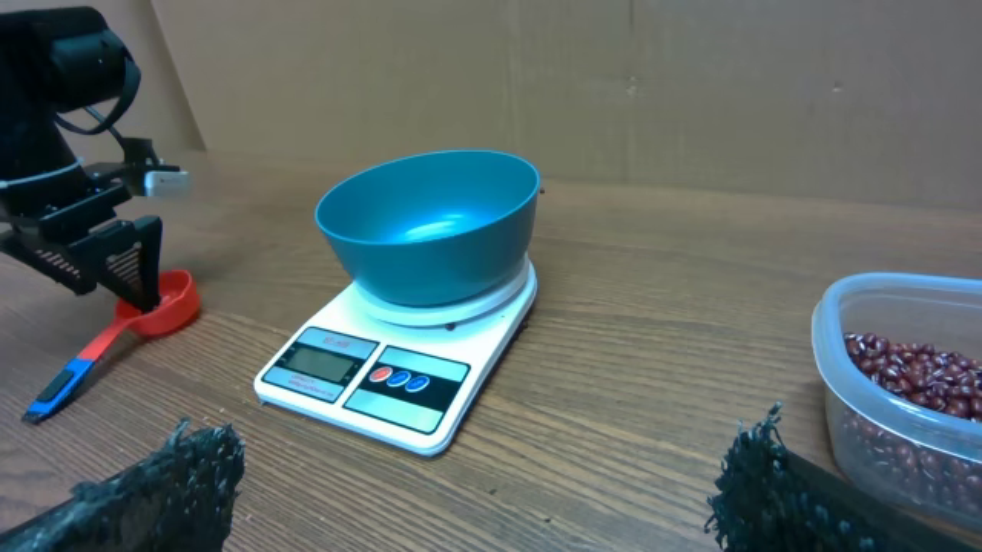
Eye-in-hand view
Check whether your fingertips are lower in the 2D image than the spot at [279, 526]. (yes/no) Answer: No.
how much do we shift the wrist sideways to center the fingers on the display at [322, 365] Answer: For the display at [322, 365]: 11.6 centimetres left.
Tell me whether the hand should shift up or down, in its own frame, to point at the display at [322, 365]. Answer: It's down in the gripper's frame.
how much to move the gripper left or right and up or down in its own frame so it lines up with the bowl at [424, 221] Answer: It's 5.9 centimetres left and 7.4 centimetres down in the gripper's frame.
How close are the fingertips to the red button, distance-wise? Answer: Roughly 24.8 centimetres.
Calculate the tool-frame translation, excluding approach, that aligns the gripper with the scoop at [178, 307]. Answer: It's 27.0 centimetres left and 13.4 centimetres down.
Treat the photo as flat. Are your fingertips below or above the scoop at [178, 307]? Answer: The fingertips appear below the scoop at [178, 307] in the photo.
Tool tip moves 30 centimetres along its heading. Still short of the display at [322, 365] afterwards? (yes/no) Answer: No
